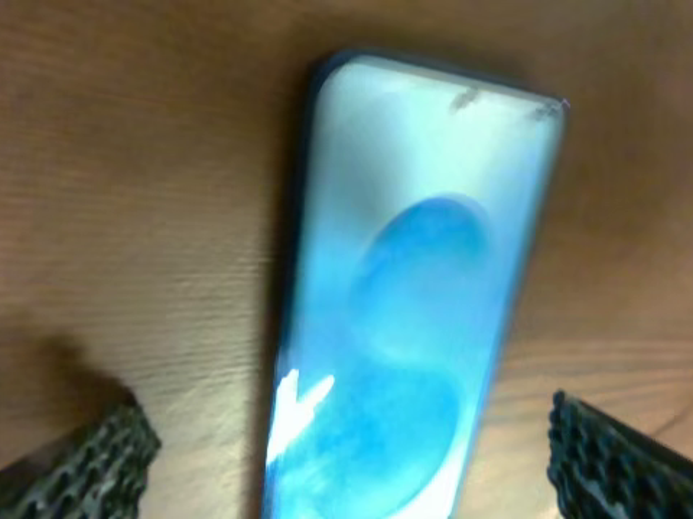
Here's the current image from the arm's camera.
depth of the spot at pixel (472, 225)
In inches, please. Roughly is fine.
5 inches or so.

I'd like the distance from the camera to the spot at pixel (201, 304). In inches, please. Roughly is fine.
About 4 inches.

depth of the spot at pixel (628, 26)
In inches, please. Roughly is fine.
Depth: 6 inches.

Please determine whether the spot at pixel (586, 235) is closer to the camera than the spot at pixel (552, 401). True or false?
True

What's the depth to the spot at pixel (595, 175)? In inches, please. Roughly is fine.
Approximately 6 inches.

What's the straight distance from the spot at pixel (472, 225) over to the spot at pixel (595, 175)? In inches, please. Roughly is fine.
Around 3 inches, point to point.

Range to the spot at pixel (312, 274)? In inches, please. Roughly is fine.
Somewhere near 4 inches.

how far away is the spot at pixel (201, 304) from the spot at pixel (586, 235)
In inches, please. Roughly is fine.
Just about 6 inches.

